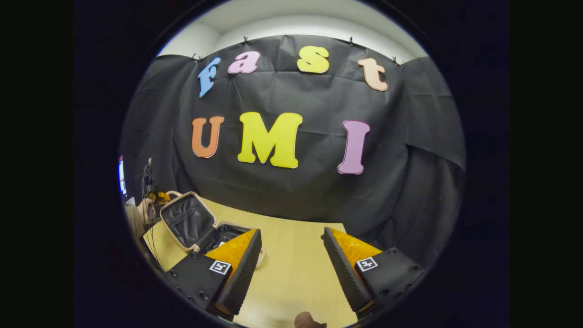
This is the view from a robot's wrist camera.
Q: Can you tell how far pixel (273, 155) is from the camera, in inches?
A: 32 inches.
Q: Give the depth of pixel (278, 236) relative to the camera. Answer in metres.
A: 0.75 metres.
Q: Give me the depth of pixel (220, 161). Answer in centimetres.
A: 91 centimetres.
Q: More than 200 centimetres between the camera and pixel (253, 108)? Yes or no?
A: No.
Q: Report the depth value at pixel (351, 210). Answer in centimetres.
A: 87 centimetres.
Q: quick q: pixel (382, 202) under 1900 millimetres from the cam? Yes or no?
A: Yes.
